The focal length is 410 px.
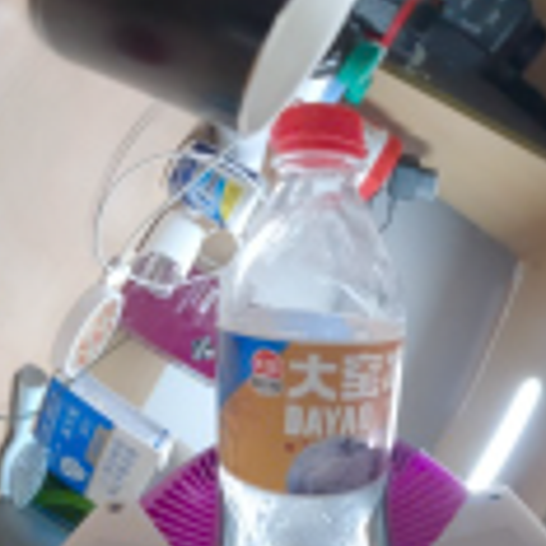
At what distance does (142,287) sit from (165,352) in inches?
3.04

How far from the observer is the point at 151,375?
490 mm

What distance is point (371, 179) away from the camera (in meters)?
0.47

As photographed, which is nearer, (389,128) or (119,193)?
(119,193)

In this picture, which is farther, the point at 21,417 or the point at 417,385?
the point at 417,385

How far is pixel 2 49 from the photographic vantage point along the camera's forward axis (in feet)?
0.36

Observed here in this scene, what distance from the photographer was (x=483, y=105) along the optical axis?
2.363 ft

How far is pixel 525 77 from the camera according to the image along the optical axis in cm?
64.0

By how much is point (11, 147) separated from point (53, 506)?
1.357 feet

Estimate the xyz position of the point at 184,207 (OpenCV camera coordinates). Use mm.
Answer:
(-97, -71, 434)

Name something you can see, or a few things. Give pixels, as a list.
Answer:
- water bottle (319, 389)

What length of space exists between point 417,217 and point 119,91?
616mm

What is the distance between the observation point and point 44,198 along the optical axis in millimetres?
205

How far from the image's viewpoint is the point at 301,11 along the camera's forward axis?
0.339ft

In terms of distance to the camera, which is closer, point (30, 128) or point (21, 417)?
point (30, 128)

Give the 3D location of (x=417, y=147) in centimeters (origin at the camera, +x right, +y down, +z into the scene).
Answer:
(19.4, -17.2, 51.1)

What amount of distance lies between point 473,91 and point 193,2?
32.49 inches

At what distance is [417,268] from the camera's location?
2.282 feet
